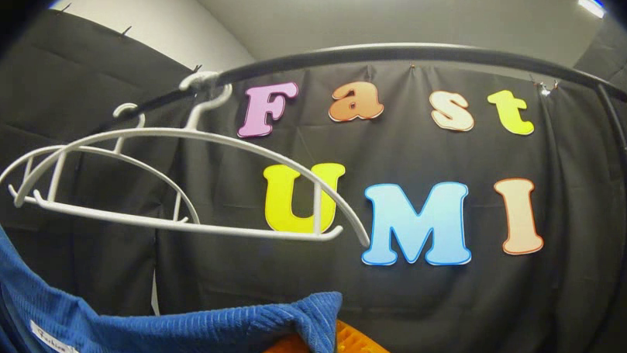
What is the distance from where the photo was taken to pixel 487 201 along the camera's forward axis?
67.2 cm

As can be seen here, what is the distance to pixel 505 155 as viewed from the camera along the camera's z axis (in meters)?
0.717

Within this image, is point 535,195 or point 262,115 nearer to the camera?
point 535,195

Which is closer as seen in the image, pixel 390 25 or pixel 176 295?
pixel 176 295

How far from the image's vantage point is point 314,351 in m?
0.087

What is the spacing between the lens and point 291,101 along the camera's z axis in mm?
1084

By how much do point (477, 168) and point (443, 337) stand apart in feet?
2.115

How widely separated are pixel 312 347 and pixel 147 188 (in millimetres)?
1111

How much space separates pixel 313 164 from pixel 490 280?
76.2 centimetres

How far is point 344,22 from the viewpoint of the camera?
1.874 m

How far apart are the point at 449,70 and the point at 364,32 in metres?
1.442

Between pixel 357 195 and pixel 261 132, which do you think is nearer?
pixel 357 195

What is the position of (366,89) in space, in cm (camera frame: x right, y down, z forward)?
(22.4, -43.1, 100.3)

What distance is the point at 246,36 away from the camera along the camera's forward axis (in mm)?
2104

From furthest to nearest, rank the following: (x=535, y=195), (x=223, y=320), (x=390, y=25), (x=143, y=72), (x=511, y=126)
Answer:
1. (x=390, y=25)
2. (x=143, y=72)
3. (x=511, y=126)
4. (x=535, y=195)
5. (x=223, y=320)

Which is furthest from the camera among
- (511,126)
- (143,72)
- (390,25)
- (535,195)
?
(390,25)

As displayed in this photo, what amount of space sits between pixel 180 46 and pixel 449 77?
193.7 centimetres

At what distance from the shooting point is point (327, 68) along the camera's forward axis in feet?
3.666

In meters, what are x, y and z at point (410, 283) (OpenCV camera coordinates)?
(0.282, 0.346, 0.619)

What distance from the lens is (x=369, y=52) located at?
0.606ft

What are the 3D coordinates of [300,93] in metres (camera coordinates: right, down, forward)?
(-0.063, -0.436, 1.092)

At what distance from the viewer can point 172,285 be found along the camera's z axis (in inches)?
32.46

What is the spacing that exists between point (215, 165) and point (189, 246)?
405 millimetres
